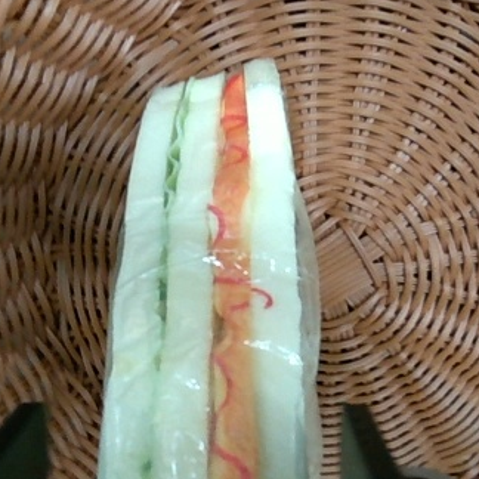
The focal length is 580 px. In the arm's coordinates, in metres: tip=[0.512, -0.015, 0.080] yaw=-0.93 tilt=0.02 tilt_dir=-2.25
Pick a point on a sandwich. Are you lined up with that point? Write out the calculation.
Sandwich: pixel (207, 318)
Spot straight below the gripper: (198, 420)
Offset right in the picture ≈ 0.004 m
Offset up in the picture ≈ 0.036 m
Picture right, in the arm's axes = (cos(yaw), sin(yaw)) = (cos(-0.93), sin(-0.93)) = (0.598, -0.802)
Picture up, in the arm's axes = (-sin(yaw), cos(yaw)) = (0.802, 0.598)
Move = offset right × picture right + offset up × picture up = 0.004 × (0.598, -0.802) + 0.036 × (0.802, 0.598) = (0.031, 0.018) m
New position = tip + move = (0.512, -0.015) + (0.031, 0.018) = (0.543, 0.003) m
Distance to move = √(0.031² + 0.018²) = 0.036 m
Lined up (within 0.02 m)? 0.036 ≥ 0.02, so no
